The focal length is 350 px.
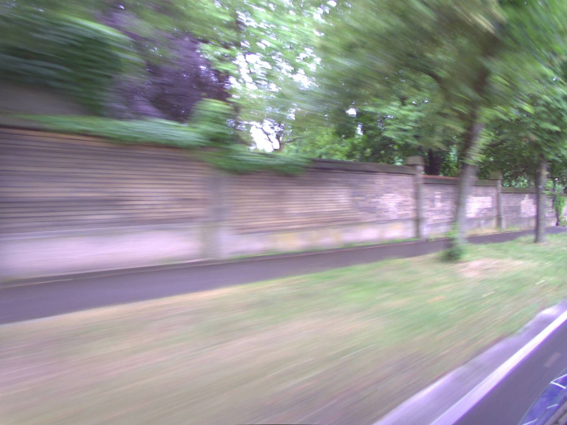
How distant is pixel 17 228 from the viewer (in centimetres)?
549

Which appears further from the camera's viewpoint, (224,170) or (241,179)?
(241,179)

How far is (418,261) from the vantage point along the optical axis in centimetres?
817

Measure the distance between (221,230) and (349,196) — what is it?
4804mm

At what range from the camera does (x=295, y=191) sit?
9.40 meters

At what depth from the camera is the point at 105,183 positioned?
247 inches

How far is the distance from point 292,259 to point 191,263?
2.41m

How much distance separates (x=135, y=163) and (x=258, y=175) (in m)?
2.90

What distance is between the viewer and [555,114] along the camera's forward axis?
1065 cm

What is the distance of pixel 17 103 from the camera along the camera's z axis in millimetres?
5708

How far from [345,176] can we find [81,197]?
7224 millimetres

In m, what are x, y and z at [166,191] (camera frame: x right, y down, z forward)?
(-2.34, -0.41, 7.02)

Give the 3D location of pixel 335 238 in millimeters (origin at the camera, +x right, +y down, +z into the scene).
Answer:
(1552, 747, 10448)

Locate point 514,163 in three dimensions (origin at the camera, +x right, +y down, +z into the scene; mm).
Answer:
(19544, -3982, 29997)

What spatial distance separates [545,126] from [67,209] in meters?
15.0

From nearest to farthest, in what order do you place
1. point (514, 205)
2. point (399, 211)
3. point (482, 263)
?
point (482, 263)
point (399, 211)
point (514, 205)

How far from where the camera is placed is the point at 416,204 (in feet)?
44.1

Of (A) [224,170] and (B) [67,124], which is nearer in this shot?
(B) [67,124]

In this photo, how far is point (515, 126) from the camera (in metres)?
11.9

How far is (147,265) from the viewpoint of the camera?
685 cm

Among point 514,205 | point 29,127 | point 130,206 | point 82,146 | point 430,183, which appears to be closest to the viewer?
point 29,127

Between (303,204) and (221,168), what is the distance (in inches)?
113

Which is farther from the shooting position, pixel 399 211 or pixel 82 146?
pixel 399 211
